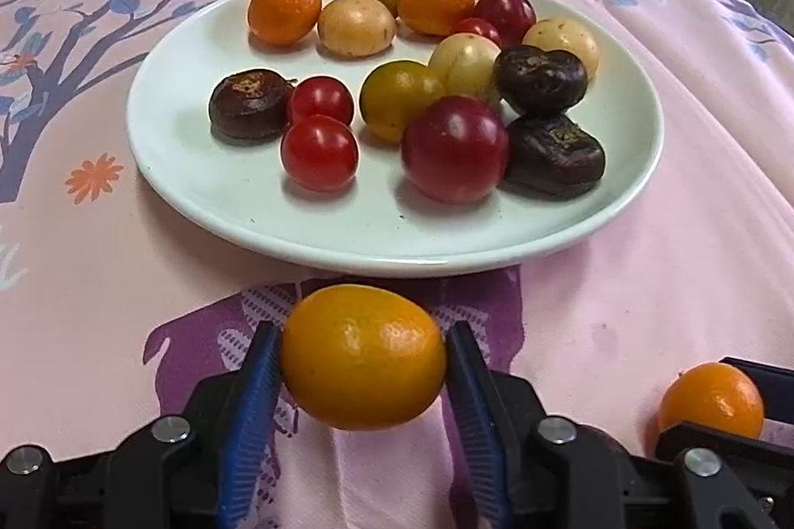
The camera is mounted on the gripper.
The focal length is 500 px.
Input: If the orange near (362, 358) and the red cherry tomato near (321, 152) were towed in a line straight toward the camera, would the red cherry tomato near (321, 152) be in front?
Output: no
Input: Towing the red cherry tomato near (321, 152) and the orange near (362, 358) away from the lens together, is the red cherry tomato near (321, 152) the trailing one?
Output: no
